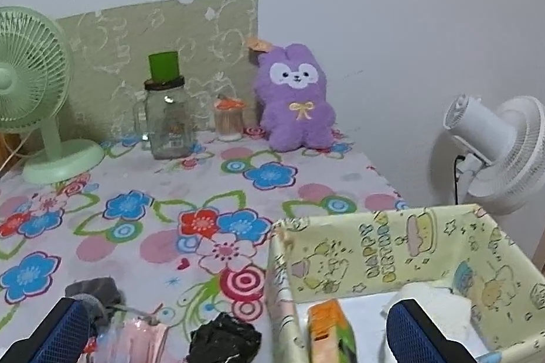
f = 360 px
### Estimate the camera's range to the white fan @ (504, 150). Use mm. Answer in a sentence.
From where the picture was taken, the white fan @ (504, 150) is about 620 mm away.

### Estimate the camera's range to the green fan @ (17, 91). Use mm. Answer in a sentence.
From where the picture was taken, the green fan @ (17, 91) is about 474 mm away.

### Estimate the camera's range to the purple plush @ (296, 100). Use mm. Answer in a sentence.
From where the picture was taken, the purple plush @ (296, 100) is about 626 mm away.

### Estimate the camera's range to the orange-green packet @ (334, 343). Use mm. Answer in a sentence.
From where the picture was taken, the orange-green packet @ (334, 343) is about 214 mm away.

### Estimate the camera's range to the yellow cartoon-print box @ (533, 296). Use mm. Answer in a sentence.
From where the picture was taken, the yellow cartoon-print box @ (533, 296) is about 192 mm away.

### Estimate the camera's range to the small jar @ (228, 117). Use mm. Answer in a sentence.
From where the picture was taken, the small jar @ (228, 117) is about 680 mm away.

